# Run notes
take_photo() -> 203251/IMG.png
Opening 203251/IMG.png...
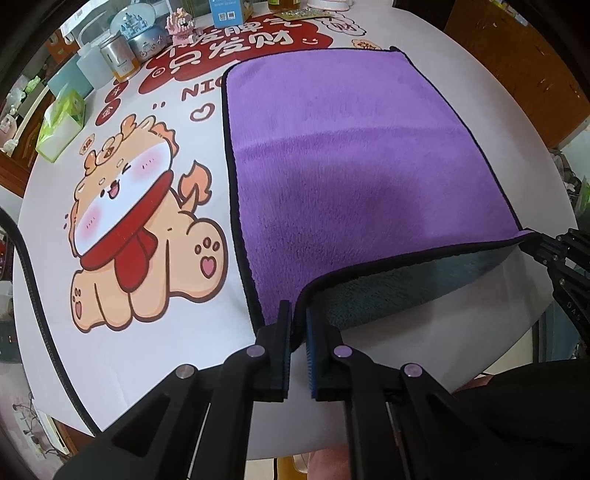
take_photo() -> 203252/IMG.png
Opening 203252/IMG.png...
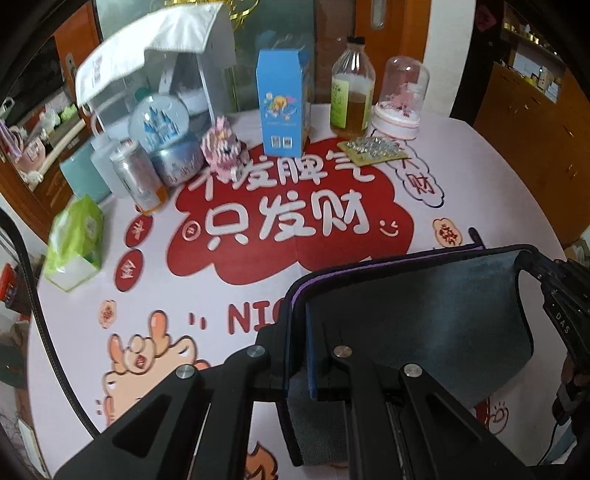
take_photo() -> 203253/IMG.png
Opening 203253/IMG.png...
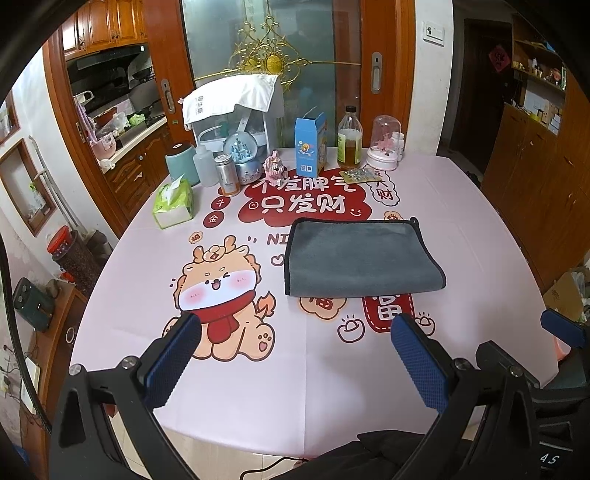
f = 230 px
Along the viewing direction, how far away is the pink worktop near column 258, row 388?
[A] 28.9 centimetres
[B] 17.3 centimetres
A
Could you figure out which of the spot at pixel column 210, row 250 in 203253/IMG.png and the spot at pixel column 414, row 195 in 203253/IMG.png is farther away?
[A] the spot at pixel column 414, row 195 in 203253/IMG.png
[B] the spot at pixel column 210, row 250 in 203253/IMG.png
A
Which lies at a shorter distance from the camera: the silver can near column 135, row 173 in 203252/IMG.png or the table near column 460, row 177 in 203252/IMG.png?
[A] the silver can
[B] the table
A
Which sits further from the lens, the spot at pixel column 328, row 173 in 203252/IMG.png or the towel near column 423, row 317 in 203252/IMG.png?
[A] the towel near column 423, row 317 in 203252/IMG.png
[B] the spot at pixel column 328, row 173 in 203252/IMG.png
B
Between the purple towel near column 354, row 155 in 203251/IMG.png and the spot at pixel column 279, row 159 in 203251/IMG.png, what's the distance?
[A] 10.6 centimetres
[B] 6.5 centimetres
B
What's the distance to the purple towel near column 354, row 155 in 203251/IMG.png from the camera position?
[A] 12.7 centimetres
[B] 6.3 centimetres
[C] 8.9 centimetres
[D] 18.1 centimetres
D
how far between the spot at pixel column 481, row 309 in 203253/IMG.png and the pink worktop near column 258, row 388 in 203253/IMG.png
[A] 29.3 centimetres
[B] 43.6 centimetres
B
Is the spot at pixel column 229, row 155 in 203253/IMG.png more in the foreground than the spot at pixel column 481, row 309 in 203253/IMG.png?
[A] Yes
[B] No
B
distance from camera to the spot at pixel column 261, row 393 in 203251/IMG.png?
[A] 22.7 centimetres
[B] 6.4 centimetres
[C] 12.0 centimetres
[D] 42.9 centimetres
B
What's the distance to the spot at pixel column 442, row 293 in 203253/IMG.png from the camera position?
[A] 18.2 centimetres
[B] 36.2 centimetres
B
